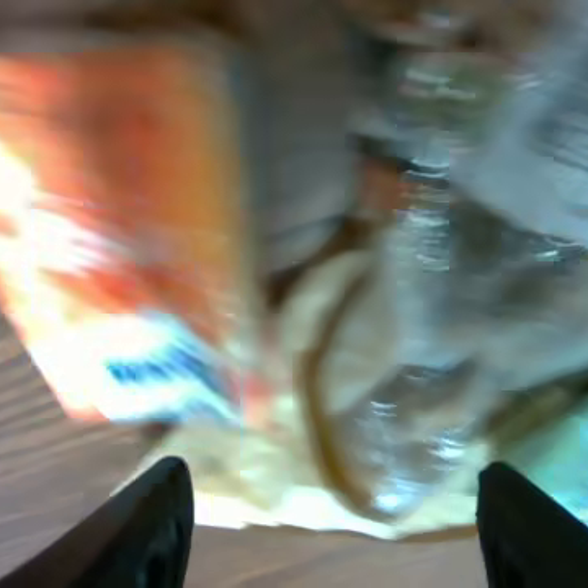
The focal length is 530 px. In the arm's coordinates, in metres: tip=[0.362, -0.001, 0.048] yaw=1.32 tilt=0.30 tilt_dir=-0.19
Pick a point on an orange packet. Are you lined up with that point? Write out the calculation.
Orange packet: at (71, 147)
Where the gripper would land: (337, 337)
Error right in the picture ≈ -0.039 m
Error up in the picture ≈ 0.053 m
Picture right, in the arm's axes = (cos(yaw), sin(yaw)) = (cos(1.32), sin(1.32)) = (0.248, 0.969)
Picture up, in the arm's axes = (-sin(yaw), cos(yaw)) = (-0.969, 0.248)
Move = error right · picture right + error up · picture up = -0.039 · (0.248, 0.969) + 0.053 · (-0.969, 0.248) = (-0.061, -0.025) m
New position = tip + move = (0.362, -0.001) + (-0.061, -0.025) = (0.301, -0.026) m
Distance to move = √((-0.061)² + (-0.025)²) = 0.066 m
Lined up (within 0.02 m)? 0.066 ≥ 0.02, so no
